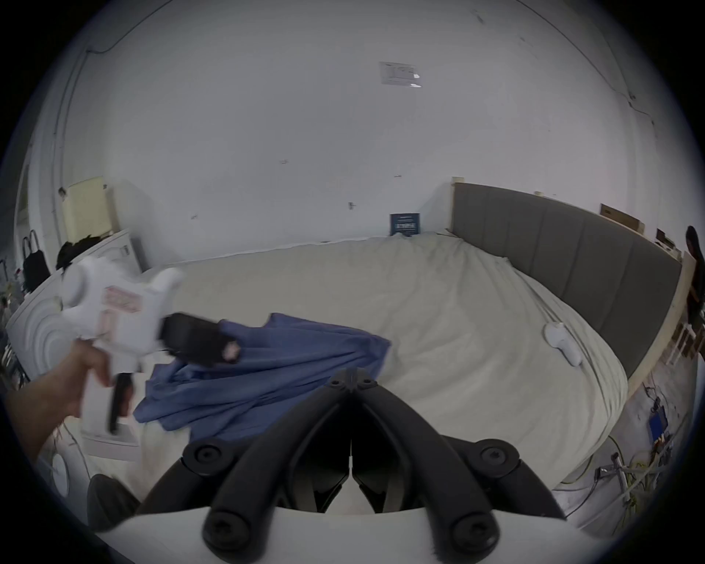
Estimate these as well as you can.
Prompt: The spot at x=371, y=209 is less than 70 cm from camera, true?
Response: No

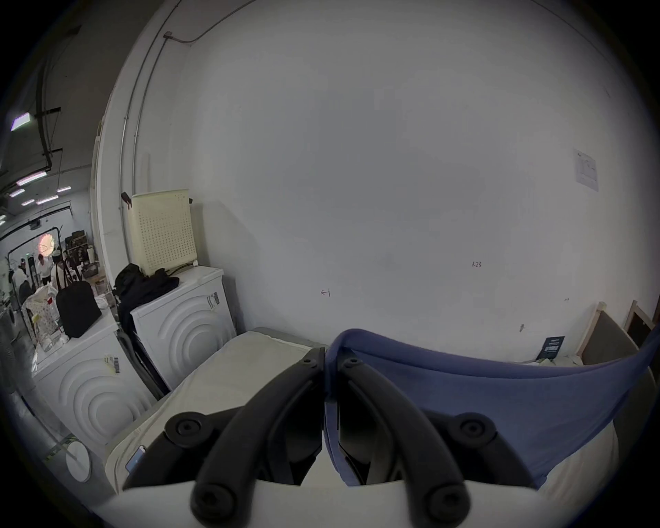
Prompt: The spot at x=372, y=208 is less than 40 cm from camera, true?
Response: No

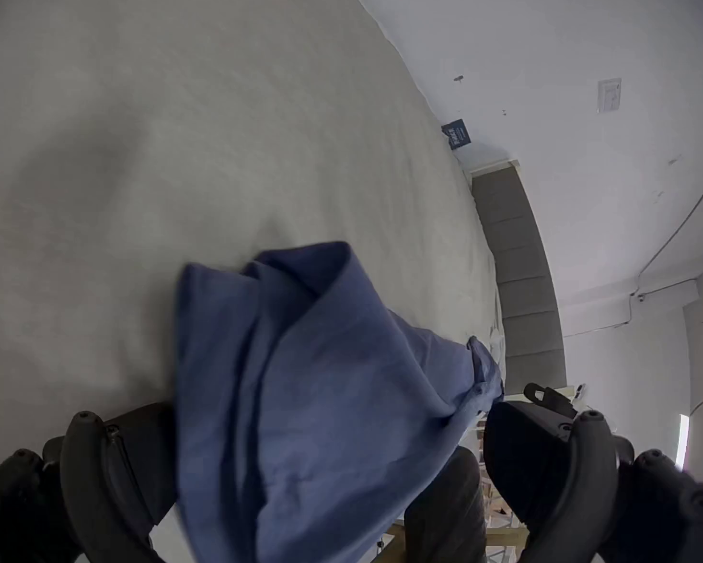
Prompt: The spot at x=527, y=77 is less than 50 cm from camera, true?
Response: No

